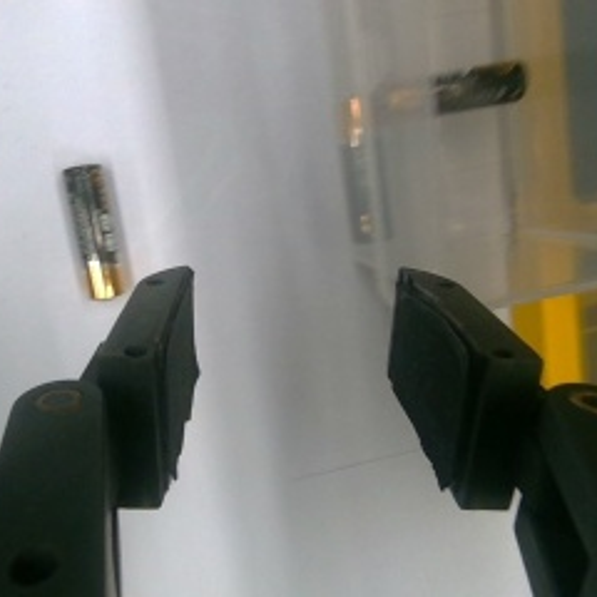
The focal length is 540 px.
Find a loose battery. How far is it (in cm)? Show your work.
Location: (95, 230)
Edges: (82, 164), (111, 298)
Size in the image = √((111 - 82)² + (298 - 164)²) = 137 px
Real size ≈ 4.9 cm
Distance = focal length · real size / size in the image = 540 · 4.9 / 137 = 19.3 cm
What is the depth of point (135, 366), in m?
0.074
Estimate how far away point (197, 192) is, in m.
0.212
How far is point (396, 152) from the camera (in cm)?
22.0
